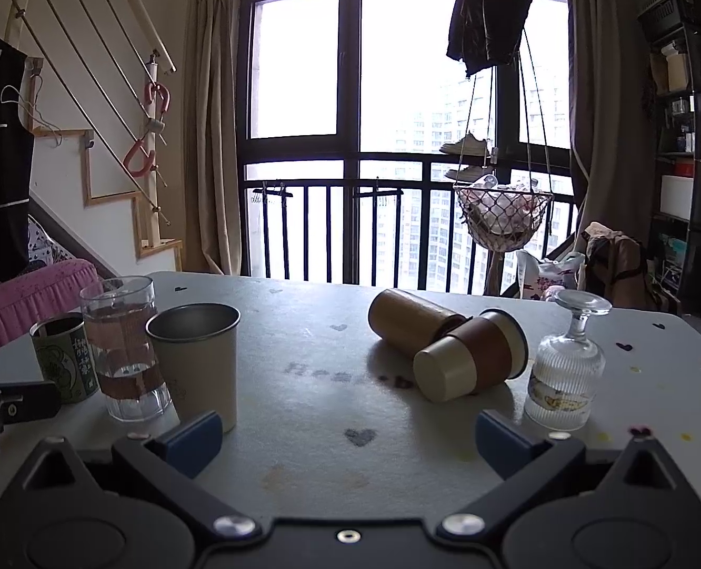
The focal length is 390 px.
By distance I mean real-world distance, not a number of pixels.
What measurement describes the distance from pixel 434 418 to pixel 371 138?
1961 millimetres

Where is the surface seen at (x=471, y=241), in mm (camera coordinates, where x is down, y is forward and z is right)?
(-241, 2042, 649)

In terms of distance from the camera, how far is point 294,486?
26.3 centimetres

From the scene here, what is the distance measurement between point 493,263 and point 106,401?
6.541 ft

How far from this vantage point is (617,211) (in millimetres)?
1628

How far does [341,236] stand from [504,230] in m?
1.078

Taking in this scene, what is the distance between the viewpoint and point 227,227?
2179 mm

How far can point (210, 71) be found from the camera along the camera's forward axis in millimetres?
1940

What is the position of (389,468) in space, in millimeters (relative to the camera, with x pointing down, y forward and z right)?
(144, 283, 31)

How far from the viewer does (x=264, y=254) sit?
236.0 centimetres

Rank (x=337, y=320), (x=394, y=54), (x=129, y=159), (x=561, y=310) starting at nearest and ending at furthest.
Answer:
(x=337, y=320) → (x=561, y=310) → (x=129, y=159) → (x=394, y=54)

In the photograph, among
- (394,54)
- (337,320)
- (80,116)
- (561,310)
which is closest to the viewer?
(337,320)

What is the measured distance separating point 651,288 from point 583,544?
4.204 feet

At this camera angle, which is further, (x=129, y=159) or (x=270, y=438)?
(x=129, y=159)

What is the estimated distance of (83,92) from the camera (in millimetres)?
945

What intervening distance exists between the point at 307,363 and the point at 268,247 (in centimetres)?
196.5

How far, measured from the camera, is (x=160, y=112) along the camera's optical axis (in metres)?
1.336

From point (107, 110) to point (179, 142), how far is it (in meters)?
0.985

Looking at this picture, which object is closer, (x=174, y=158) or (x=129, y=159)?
(x=129, y=159)

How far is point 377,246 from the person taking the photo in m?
2.187

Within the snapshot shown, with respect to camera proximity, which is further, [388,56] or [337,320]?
[388,56]

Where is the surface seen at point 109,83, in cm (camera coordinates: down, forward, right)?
(-72.3, 104.7, -83.4)

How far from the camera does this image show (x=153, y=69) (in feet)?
4.097
